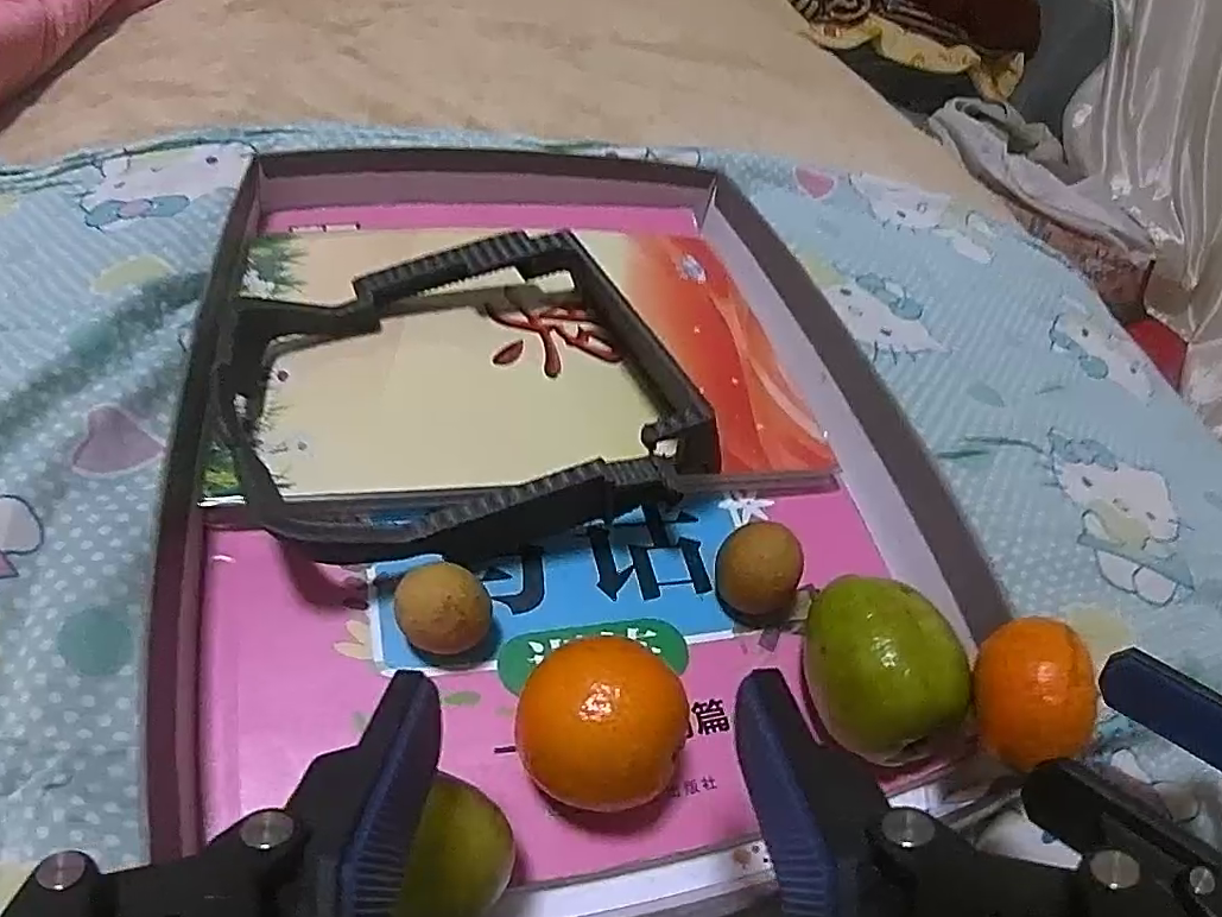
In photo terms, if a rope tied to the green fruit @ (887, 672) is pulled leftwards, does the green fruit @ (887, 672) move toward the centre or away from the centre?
toward the centre
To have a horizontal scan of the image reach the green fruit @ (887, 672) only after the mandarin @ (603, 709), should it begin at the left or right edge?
left
